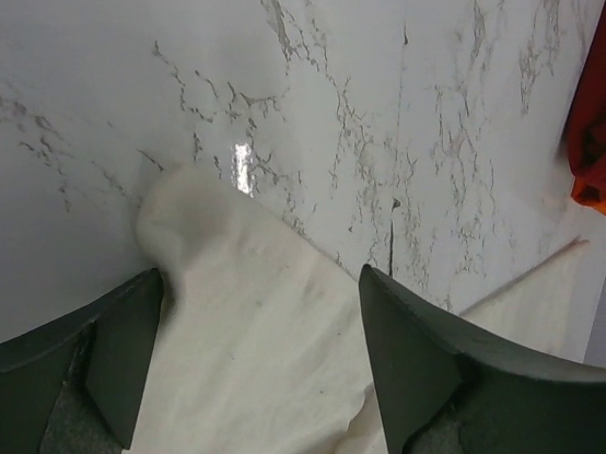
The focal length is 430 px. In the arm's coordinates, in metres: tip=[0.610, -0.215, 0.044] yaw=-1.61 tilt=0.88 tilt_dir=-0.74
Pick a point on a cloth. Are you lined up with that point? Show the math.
Cloth: pixel (259, 394)
Where the gripper would land if it went straight down: (219, 256)
Gap right in the image: about 0.023 m
Gap up in the image: about -0.074 m
Image right, in the arm's axes = (cos(yaw), sin(yaw)) = (cos(-1.61), sin(-1.61)) = (-0.039, -0.999)
Image up, in the arm's axes = (-sin(yaw), cos(yaw)) = (0.999, -0.039)
Move = gap right * image right + gap up * image up = 0.023 * (-0.039, -0.999) + (-0.074) * (0.999, -0.039) = (-0.075, -0.020) m
New position = tip + move = (0.610, -0.215) + (-0.075, -0.020) = (0.535, -0.235) m
Length of the move = sqrt((-0.075)^2 + (-0.020)^2) = 0.078 m
Lined up (within 0.02 m)? 0.078 >= 0.02, so no
